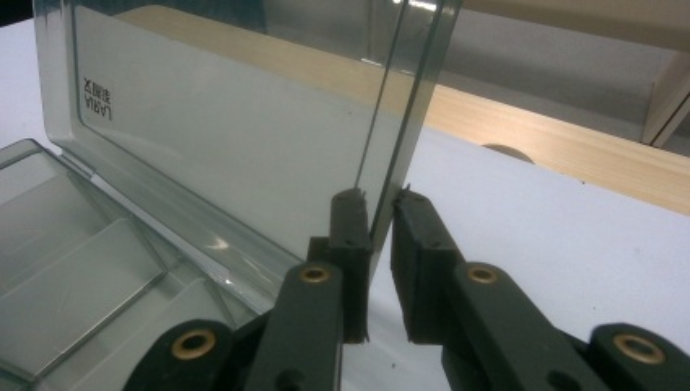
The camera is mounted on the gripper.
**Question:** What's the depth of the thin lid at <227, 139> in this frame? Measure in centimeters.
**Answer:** About 13.3 centimeters

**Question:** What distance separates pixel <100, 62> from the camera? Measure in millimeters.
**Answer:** About 161 millimeters

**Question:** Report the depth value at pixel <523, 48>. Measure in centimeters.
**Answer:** About 188.2 centimeters

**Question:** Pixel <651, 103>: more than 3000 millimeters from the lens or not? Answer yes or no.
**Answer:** No

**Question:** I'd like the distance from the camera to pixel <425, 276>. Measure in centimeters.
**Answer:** About 7.4 centimeters

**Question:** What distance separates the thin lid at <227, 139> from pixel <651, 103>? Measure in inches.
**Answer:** About 73.6 inches

